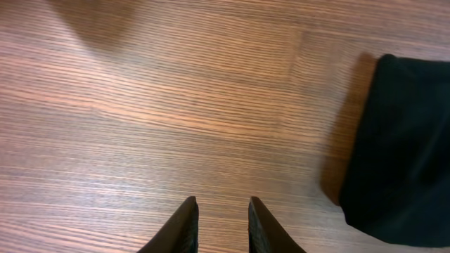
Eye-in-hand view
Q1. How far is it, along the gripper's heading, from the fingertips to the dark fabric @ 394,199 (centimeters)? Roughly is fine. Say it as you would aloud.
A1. seven centimetres

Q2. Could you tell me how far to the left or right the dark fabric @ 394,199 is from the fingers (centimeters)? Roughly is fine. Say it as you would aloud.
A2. right: fourteen centimetres

